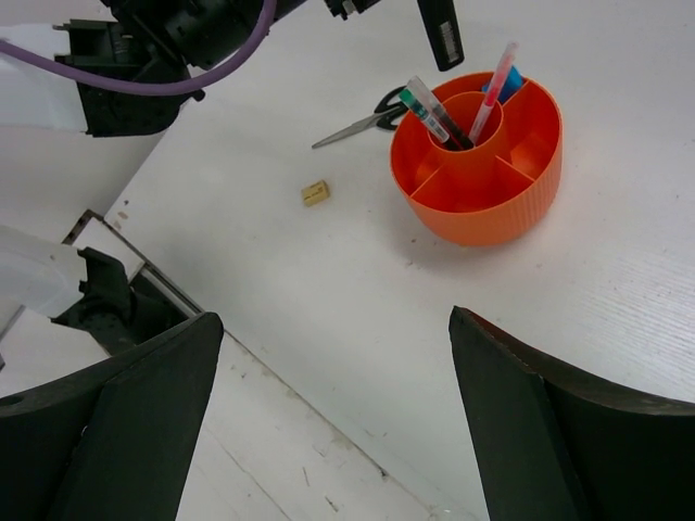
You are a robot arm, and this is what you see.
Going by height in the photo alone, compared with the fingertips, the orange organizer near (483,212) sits higher.
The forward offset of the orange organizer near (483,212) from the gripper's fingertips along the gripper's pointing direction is 170 millimeters.
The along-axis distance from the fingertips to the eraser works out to 332 millimeters.
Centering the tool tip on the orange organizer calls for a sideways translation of 114 millimeters to the right.
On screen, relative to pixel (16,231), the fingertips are lower.
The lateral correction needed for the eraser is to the left.
